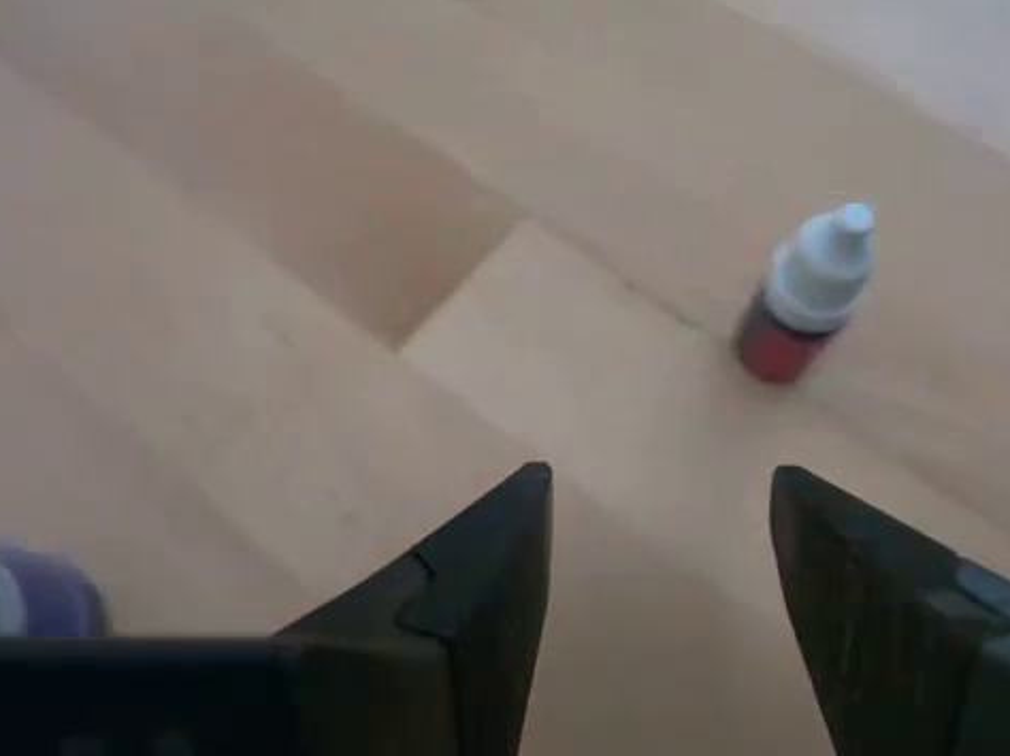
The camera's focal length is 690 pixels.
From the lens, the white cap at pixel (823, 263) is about 123 millimeters away.
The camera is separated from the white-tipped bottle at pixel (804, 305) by 130 millimeters.
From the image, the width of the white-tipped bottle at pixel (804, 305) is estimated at 17 millimeters.
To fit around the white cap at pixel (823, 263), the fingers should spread 17 millimeters.
